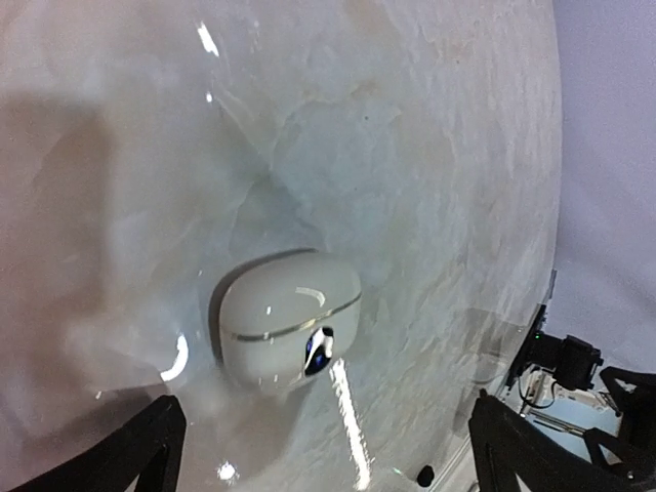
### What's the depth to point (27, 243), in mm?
63

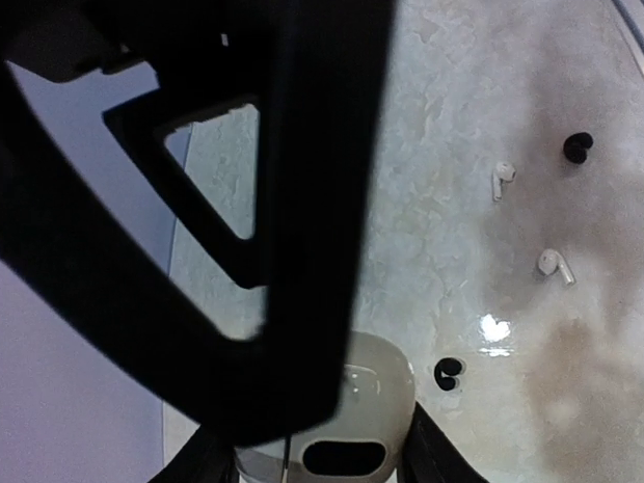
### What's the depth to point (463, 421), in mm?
238

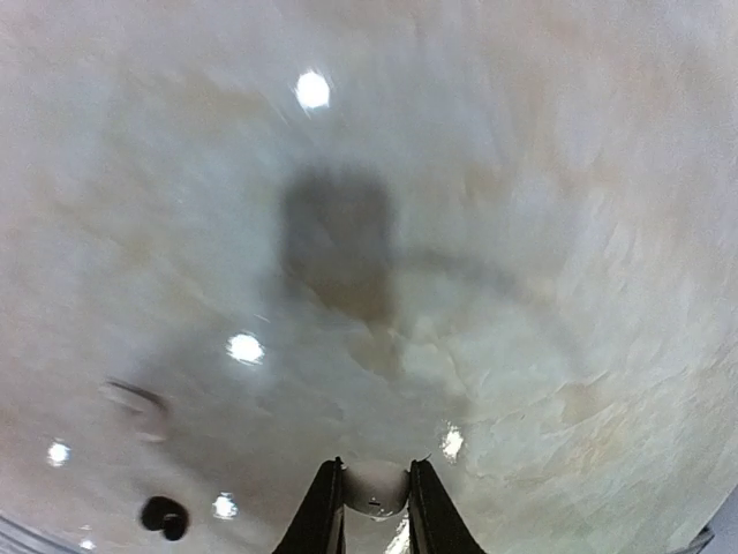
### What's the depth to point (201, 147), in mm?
118

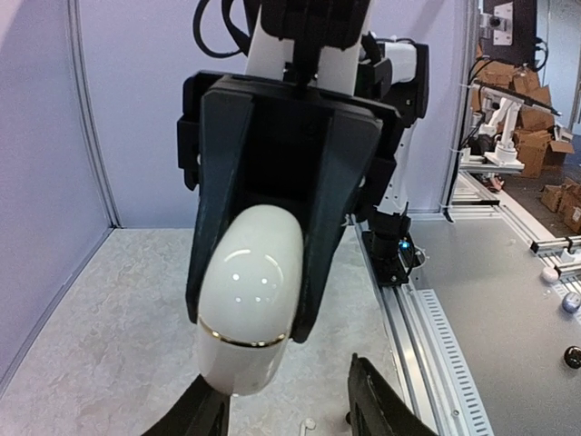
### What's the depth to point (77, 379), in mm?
401

